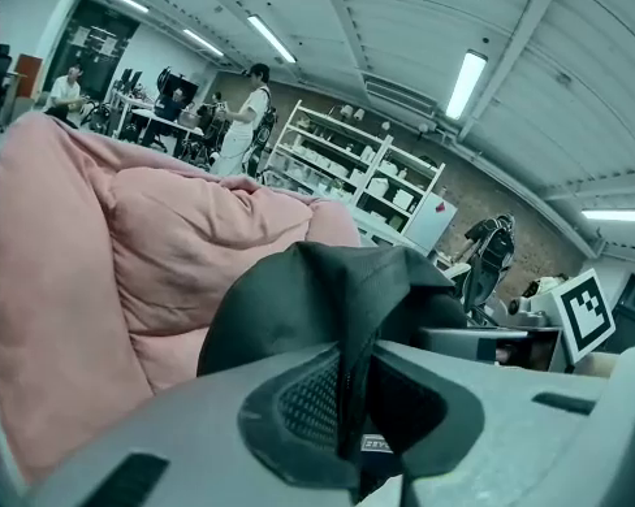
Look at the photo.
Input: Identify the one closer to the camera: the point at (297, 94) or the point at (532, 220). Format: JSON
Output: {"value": "point at (532, 220)"}
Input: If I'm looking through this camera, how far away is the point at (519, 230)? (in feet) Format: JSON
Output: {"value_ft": 8.4}
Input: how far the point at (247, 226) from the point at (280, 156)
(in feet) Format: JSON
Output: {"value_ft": 12.7}
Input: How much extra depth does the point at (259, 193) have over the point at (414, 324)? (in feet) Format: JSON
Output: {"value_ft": 0.6}
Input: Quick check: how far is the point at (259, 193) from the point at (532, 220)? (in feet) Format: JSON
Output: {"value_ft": 15.5}
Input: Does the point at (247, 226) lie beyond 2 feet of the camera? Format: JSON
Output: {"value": false}
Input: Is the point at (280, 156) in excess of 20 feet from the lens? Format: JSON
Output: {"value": false}
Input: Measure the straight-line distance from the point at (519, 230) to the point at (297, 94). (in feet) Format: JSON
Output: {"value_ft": 18.5}
